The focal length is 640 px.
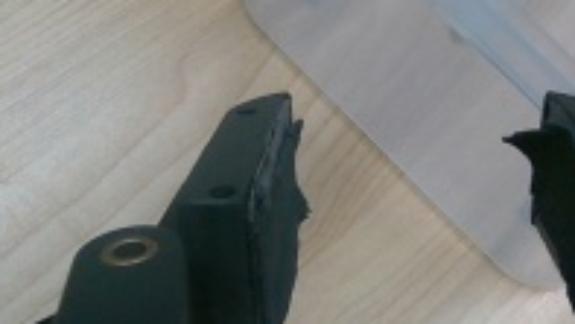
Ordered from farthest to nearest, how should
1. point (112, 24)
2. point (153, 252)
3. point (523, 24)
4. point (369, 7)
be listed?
point (112, 24) > point (369, 7) > point (523, 24) > point (153, 252)

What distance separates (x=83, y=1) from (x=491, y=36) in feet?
0.516

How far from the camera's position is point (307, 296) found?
0.692ft

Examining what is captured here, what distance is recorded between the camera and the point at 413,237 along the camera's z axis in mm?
221

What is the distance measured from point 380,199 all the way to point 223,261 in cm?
14.8

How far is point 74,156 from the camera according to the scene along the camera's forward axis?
0.218 metres

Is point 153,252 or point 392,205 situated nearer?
point 153,252

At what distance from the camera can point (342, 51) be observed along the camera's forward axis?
20.4 centimetres

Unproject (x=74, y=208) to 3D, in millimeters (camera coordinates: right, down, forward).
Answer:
(-67, 15, 213)

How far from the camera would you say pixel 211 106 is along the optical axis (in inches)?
9.00

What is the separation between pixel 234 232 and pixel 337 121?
156 millimetres

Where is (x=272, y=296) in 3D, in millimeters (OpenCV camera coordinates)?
(-2, 18, 88)

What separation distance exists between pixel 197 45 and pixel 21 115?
0.204ft

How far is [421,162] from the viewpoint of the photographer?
220mm

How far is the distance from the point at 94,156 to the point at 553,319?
0.168 m

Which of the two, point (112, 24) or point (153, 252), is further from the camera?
point (112, 24)

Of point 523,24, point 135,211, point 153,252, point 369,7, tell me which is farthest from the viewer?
point 135,211

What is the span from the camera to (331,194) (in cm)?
22.3

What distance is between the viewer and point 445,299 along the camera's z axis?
215 millimetres

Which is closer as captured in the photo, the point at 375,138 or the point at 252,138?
the point at 252,138

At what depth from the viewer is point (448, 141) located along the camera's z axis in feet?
0.656

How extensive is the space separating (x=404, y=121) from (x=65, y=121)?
11.3 cm

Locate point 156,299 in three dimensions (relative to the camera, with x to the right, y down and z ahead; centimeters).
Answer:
(-1.3, 1.4, 6.9)
